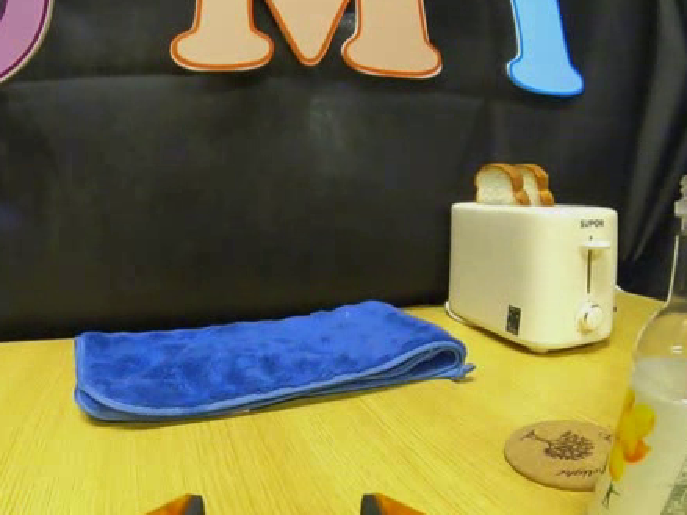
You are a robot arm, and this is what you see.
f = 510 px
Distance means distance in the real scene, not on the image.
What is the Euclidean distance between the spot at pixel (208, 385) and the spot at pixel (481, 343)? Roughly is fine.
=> 30 cm.
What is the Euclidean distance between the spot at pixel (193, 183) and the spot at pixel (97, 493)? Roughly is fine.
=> 40 cm.
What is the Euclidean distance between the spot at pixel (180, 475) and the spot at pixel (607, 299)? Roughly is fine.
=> 43 cm.
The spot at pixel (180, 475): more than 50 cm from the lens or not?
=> Nope.
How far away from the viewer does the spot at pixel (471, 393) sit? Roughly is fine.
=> 39 cm.
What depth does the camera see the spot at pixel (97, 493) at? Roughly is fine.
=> 23 cm.
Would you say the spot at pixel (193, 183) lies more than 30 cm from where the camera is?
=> Yep.
